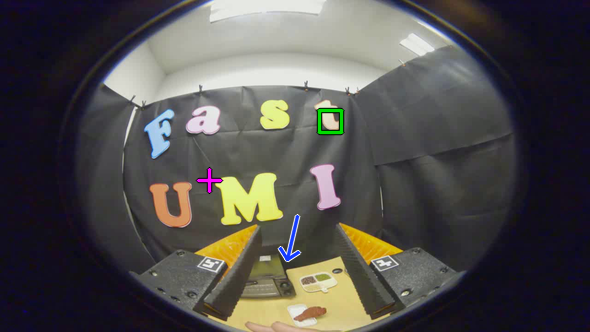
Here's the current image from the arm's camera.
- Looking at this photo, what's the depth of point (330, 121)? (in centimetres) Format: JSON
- {"answer_cm": 103.0}
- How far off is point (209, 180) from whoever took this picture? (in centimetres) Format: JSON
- {"answer_cm": 73.6}
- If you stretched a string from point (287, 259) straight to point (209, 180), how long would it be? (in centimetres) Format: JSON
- {"answer_cm": 70.8}
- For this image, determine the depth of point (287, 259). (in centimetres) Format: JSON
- {"answer_cm": 73.2}
